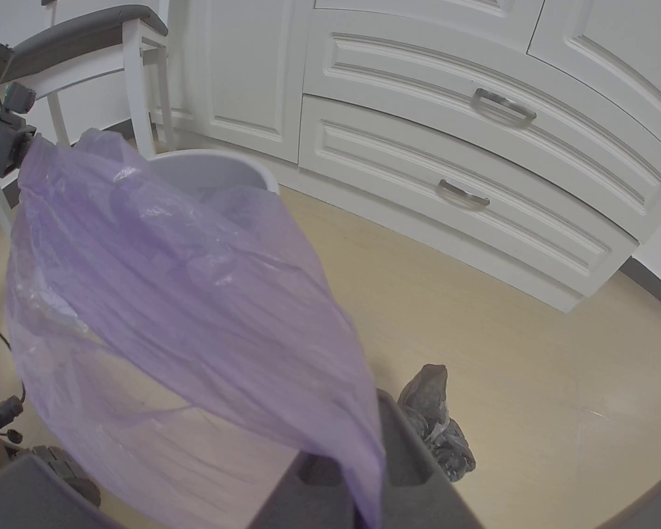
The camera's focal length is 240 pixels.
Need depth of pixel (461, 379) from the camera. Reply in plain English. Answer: The camera sees pixel (461, 379) at a depth of 0.337 metres.
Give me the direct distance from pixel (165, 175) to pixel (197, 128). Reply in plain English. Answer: A string stretched from pixel (165, 175) to pixel (197, 128) would measure 0.626 metres.
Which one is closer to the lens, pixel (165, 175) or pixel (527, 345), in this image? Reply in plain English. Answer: For pixel (165, 175) versus pixel (527, 345), closer to the camera is pixel (165, 175).
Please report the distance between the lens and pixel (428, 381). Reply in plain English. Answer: The camera sees pixel (428, 381) at a depth of 0.170 metres.
